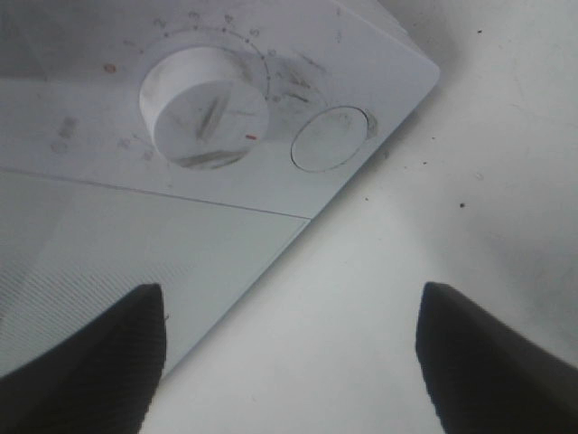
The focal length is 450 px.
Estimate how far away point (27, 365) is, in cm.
7.9
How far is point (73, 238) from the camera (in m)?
0.16
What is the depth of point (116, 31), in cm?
11.6
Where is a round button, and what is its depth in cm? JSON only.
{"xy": [331, 137], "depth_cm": 17.6}
